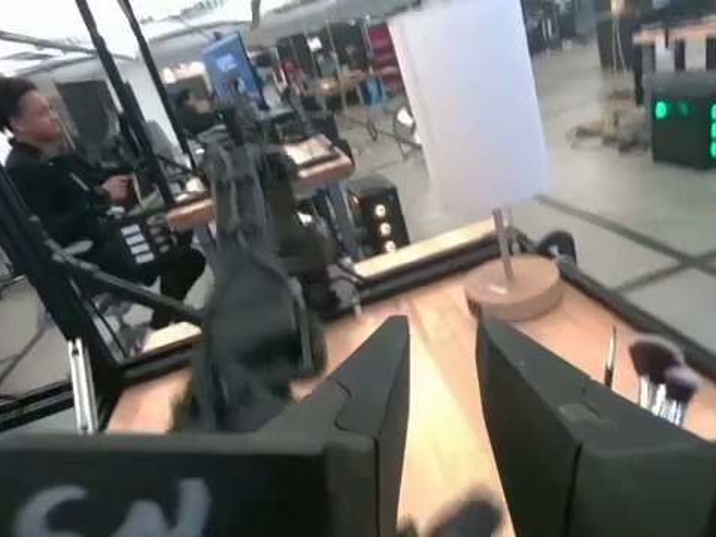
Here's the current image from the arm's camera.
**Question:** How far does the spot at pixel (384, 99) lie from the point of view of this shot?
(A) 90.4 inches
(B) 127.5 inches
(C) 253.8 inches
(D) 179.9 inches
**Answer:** (D) 179.9 inches

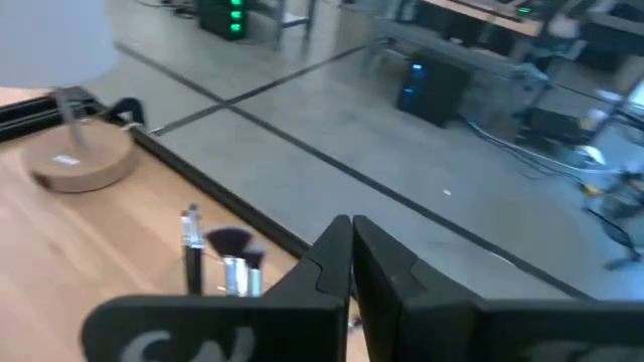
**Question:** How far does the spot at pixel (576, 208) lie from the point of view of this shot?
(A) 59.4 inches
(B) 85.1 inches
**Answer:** (B) 85.1 inches

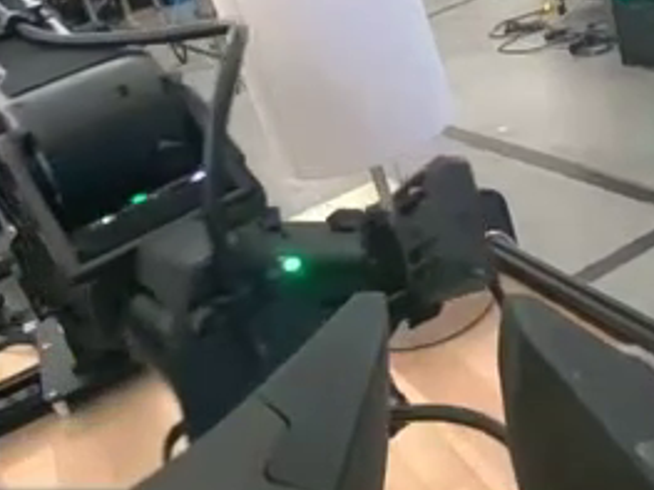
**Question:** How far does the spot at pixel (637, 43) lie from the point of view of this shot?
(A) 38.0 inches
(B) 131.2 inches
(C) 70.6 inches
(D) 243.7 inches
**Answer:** (B) 131.2 inches

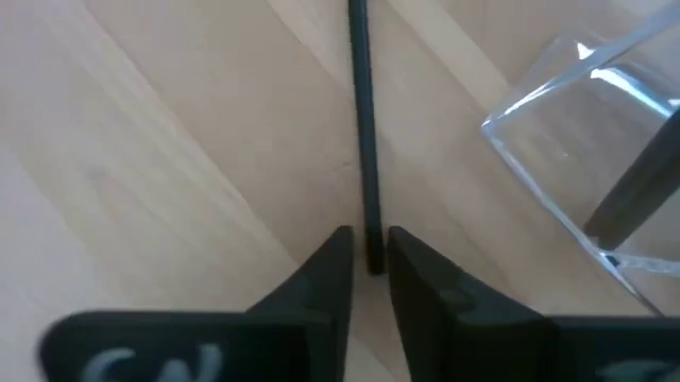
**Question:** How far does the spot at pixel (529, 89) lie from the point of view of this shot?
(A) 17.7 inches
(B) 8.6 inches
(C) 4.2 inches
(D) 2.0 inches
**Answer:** (C) 4.2 inches

